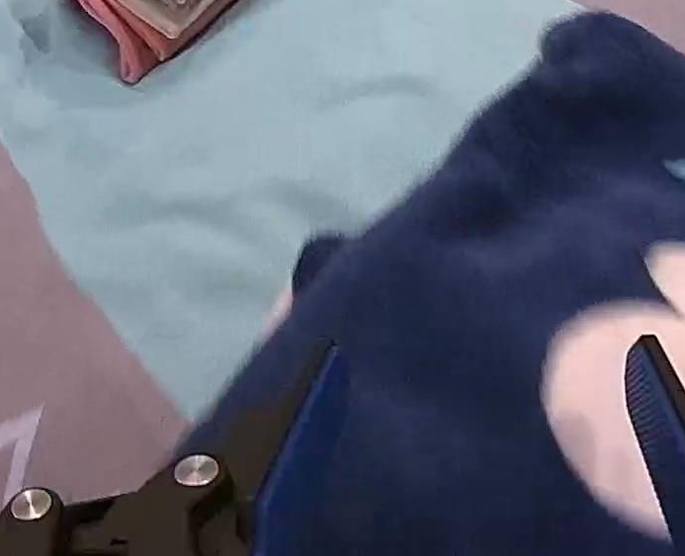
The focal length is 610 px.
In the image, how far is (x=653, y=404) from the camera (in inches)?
3.60

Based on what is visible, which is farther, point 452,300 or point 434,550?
point 452,300

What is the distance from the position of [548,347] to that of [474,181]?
6.3cm

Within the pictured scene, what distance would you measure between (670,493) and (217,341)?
171 mm

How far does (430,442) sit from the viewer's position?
155 mm

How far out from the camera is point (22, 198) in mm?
325

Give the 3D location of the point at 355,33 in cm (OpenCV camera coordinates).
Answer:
(0.3, -12.5, 29.6)

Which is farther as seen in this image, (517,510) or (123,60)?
(123,60)

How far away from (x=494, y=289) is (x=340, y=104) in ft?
0.449

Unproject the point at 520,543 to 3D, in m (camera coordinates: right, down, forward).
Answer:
(0.040, 0.066, 0.135)

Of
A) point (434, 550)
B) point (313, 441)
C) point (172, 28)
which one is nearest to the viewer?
point (313, 441)

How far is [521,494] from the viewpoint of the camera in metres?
0.141

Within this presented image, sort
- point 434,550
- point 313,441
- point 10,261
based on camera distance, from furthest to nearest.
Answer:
point 10,261 > point 434,550 > point 313,441

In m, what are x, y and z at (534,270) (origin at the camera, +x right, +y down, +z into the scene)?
(0.055, -0.002, 0.169)

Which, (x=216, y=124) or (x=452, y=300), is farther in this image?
(x=216, y=124)

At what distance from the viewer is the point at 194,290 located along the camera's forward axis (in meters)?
0.236

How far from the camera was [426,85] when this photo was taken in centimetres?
25.8

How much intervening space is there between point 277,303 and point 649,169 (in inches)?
5.54

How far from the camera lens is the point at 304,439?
95 mm

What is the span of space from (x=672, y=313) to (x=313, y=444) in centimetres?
11.2

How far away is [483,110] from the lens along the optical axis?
0.674 feet

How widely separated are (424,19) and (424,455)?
8.62 inches

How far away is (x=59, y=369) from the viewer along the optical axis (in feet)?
0.760
